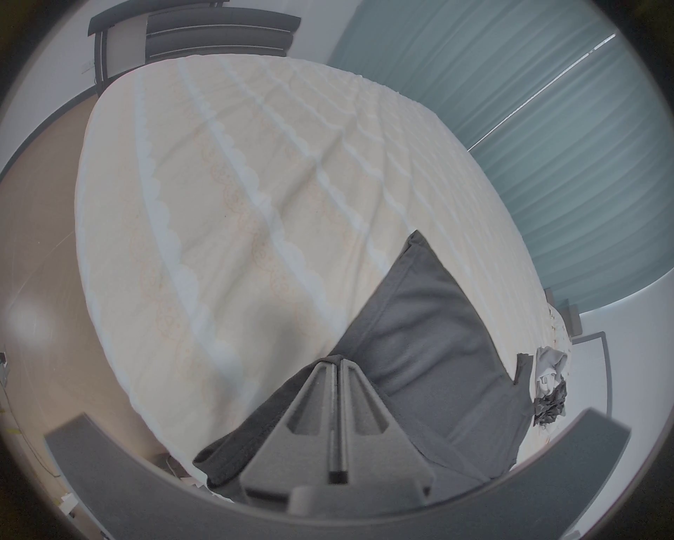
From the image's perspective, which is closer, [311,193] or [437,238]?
[311,193]

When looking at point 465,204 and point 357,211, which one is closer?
point 357,211

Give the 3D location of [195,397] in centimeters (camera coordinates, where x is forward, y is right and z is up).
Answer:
(7.7, -8.3, -7.5)

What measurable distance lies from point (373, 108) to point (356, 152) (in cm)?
24.0

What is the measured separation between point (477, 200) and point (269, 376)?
2.069ft

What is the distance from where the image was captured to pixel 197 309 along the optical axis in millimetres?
94

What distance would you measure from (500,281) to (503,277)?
0.140ft

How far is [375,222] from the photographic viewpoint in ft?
0.62

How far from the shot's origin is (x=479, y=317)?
0.22m

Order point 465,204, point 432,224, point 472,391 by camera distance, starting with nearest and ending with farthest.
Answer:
1. point 472,391
2. point 432,224
3. point 465,204

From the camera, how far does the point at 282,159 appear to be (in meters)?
0.16

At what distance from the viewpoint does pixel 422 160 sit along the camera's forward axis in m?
0.32

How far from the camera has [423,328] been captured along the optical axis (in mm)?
163

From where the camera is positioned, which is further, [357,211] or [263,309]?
[357,211]

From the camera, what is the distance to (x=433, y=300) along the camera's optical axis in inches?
7.21

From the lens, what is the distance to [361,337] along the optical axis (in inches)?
5.28

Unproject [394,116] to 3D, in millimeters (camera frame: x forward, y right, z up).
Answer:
(379, 152, 407)

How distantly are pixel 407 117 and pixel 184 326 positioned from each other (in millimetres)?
690

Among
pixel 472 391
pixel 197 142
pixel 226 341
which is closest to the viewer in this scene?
pixel 226 341

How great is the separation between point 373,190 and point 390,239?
2.59 inches

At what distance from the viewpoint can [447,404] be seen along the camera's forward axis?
0.15 m

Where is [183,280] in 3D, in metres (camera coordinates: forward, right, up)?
(0.095, -0.097, -0.006)

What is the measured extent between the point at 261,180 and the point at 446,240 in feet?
0.85
